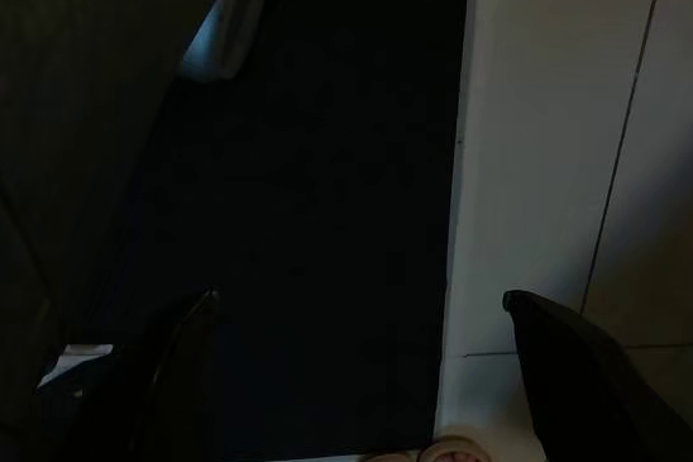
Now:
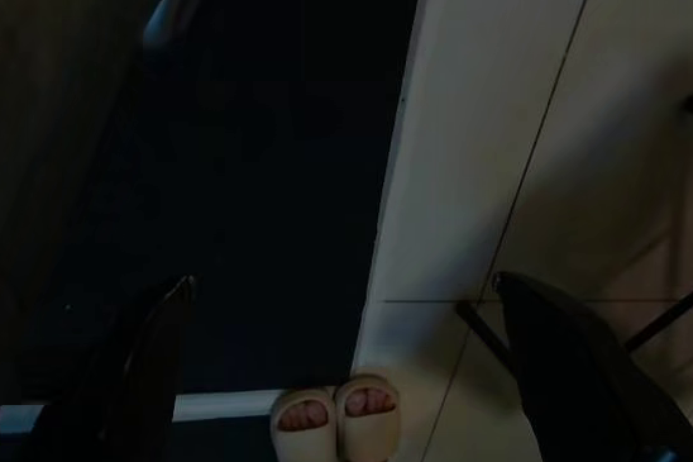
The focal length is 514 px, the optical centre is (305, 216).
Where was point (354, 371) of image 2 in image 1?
[437, 433]
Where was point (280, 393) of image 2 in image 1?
[358, 458]
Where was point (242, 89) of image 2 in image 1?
[286, 151]
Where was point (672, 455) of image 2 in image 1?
on the gripper
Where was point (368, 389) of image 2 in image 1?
[455, 453]
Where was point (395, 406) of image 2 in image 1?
out of view
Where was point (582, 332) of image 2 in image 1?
on the gripper
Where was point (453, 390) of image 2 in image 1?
hidden
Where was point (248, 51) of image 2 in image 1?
[289, 113]
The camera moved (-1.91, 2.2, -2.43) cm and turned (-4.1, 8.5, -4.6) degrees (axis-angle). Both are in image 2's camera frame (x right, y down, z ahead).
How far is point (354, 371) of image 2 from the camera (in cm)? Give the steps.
In image 1: (437, 433)
Lens distortion: small
Without the rotation = (437, 433) rotated by (4.1, -8.5, 4.6) degrees = (340, 393)
Shift in y = 393 - 371 = 22 px
Pixels from centre = 393 - 216 = 177 px
Depth = (focal length × move down - pixels from centre × move ahead) / shift = (514 × 2.2 - 177 × (-2.43)) / 22 = (1130.8 - (-430.11)) / 22 = 1560.91 / 22 = 71.0 cm
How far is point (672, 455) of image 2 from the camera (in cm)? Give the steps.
In image 1: it moves with the camera, so can't triangulate
Depth by eye ≈ 6.7 cm
